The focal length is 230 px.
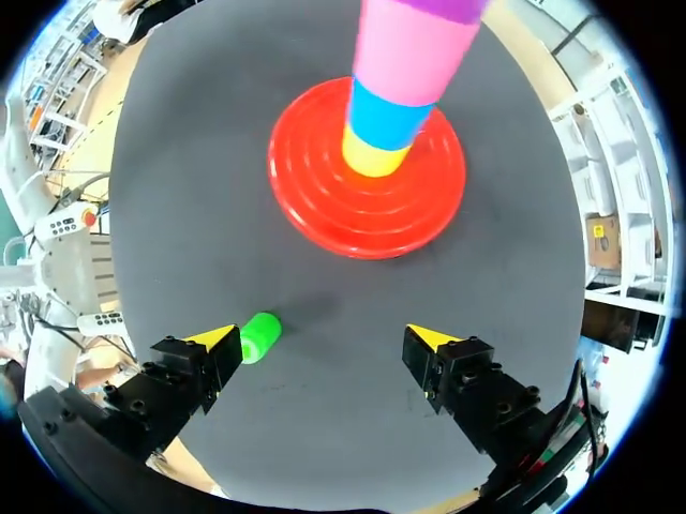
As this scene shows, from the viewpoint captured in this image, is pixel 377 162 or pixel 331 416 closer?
pixel 377 162

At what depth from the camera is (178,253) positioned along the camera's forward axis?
19.5 cm

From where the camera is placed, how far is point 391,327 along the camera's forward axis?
0.189 metres

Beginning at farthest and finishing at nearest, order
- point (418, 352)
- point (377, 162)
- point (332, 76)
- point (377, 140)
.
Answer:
point (332, 76) → point (377, 162) → point (377, 140) → point (418, 352)

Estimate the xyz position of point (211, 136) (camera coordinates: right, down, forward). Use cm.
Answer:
(-12.3, -11.9, 19.2)

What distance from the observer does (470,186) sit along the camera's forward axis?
0.184 m

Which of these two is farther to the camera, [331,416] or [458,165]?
[331,416]

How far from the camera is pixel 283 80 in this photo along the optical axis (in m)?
0.188

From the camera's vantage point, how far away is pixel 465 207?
0.185 meters

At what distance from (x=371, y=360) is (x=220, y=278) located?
6.28 inches

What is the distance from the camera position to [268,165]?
0.190 metres

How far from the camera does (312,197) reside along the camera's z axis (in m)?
0.166

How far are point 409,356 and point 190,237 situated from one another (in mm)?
212

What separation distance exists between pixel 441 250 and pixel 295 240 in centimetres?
12.9

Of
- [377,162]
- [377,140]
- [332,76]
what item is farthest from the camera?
[332,76]

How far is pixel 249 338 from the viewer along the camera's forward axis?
0.457ft

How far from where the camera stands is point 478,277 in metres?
0.186

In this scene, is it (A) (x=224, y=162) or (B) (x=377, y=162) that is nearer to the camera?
(B) (x=377, y=162)

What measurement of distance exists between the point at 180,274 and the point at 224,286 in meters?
0.056

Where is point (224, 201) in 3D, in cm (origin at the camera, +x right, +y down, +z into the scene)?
(-9.8, -4.5, 19.2)

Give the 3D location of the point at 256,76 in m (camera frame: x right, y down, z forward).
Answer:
(-0.082, -0.195, 0.189)

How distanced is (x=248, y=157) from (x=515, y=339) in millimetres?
353

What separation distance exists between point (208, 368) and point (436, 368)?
3.50 inches
